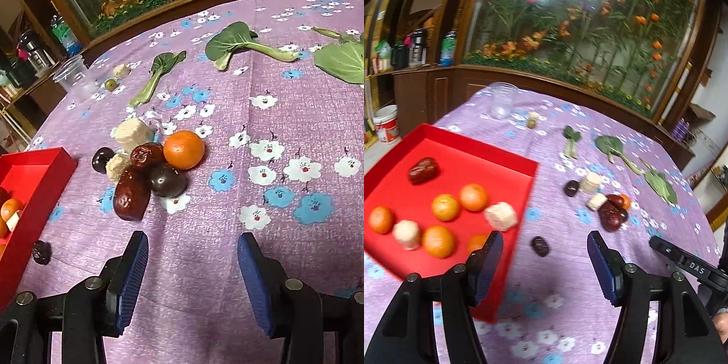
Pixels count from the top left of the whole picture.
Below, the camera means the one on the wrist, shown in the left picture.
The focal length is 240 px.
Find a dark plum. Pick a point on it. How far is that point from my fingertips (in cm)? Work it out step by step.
Where the fingertips would meet: at (193, 241), depth ≈ 12.9 cm
Dark plum: at (167, 181), depth ≈ 18.2 cm
Forward = object depth - fingertip depth = 18.2 - 12.9 = 5.3 cm
Right of the fingertips ≈ -2.0 cm
Down from the fingertips ≈ -3.2 cm
Total distance = √(forward² + right² + down²) = √(5.3² + (-2.0)² + (-3.2)²) = 6.5 cm
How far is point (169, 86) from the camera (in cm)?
32.1
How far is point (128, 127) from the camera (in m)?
0.236
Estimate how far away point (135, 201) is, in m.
0.181
